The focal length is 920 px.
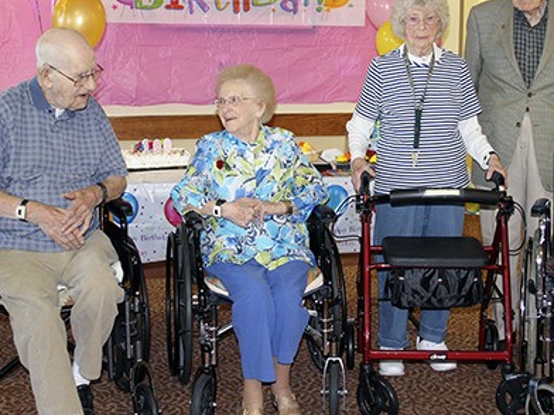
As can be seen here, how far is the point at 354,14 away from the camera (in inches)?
213

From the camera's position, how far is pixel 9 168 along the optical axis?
2.80 m

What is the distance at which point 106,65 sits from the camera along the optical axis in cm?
516

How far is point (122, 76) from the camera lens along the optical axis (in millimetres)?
5205

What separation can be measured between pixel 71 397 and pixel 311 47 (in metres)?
3.33

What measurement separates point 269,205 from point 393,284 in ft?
1.55

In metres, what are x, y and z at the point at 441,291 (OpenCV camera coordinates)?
(0.52, 0.27, 2.88)

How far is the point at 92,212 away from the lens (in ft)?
9.48

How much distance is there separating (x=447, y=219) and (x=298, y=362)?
83cm

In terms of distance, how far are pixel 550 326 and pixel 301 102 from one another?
9.84 ft

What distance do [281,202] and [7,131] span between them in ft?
2.79

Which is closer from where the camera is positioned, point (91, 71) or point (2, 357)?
point (91, 71)

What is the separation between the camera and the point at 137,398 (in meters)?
2.80

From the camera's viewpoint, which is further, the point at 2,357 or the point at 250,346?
the point at 2,357

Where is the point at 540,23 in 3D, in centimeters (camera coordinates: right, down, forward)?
(97, -68, 330)

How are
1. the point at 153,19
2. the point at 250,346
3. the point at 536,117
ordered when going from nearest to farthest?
the point at 250,346, the point at 536,117, the point at 153,19

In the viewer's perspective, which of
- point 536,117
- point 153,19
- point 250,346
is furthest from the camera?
point 153,19

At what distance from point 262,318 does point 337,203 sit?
1.97 m

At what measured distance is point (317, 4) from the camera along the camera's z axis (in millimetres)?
5355

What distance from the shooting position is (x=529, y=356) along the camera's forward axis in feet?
9.29

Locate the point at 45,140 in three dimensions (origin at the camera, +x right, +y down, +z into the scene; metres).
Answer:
(-0.70, -0.20, 2.83)

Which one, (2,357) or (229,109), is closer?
(229,109)

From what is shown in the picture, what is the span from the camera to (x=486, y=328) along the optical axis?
326 cm
